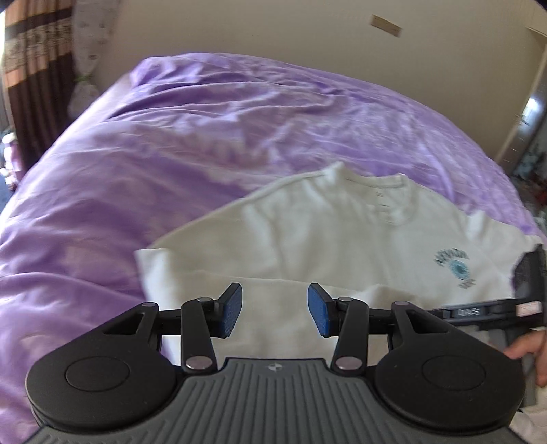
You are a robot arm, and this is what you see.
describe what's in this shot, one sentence A pale garment is spread out on a purple patterned sheet, with a black two-finger gripper in the foreground and a hand with a similar black device at the right edge.
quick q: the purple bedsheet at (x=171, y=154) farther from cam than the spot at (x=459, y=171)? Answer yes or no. No
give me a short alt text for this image Gripper over pale garment on purple bedding
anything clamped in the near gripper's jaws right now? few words No, jaws look open over fabric
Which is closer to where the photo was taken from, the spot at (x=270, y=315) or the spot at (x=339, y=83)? The spot at (x=270, y=315) sits closer.
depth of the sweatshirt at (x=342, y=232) 13.6 in or so.
